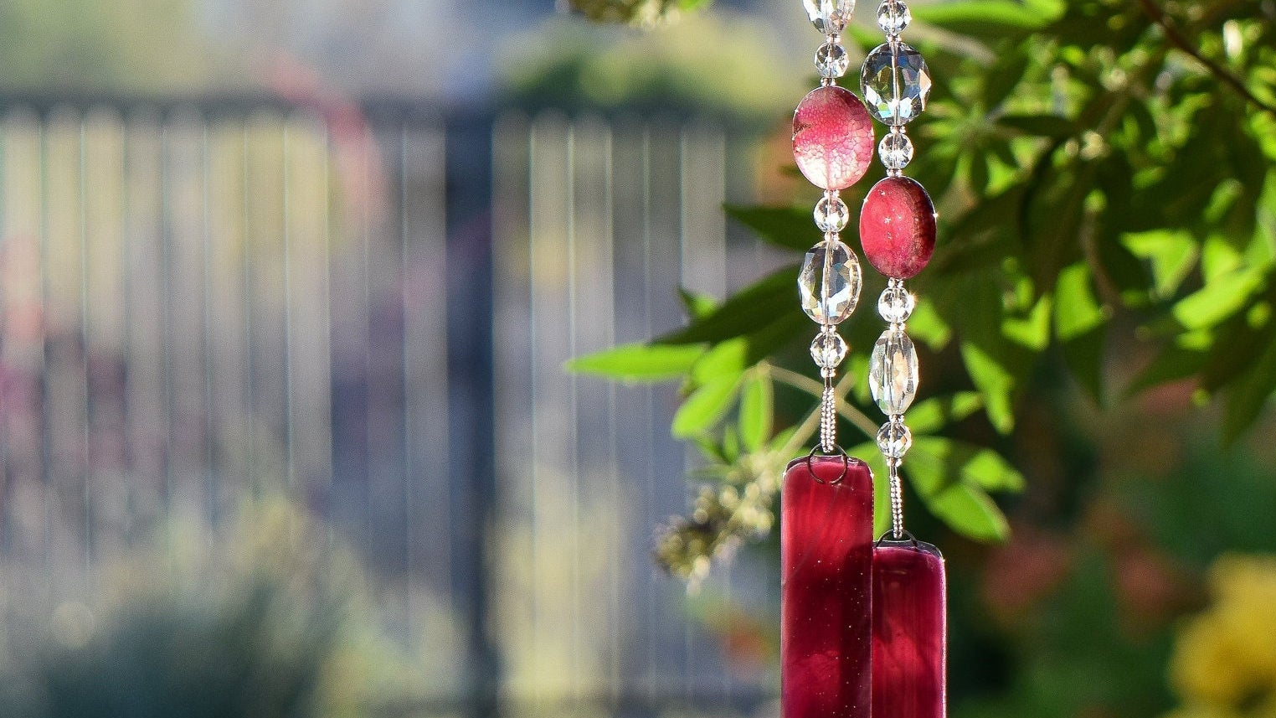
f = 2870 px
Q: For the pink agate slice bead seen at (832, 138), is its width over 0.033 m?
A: no
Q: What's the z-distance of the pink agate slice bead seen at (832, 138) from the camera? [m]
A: about 0.510 m
